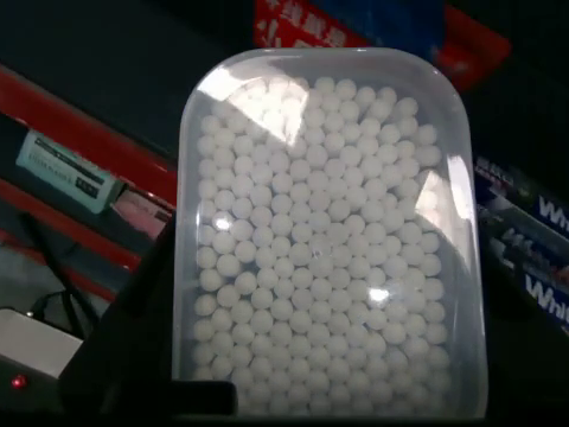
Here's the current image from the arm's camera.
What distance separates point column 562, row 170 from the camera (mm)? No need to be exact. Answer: about 443mm
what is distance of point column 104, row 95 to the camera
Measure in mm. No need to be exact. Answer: about 329mm
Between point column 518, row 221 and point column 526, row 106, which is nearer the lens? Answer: point column 518, row 221
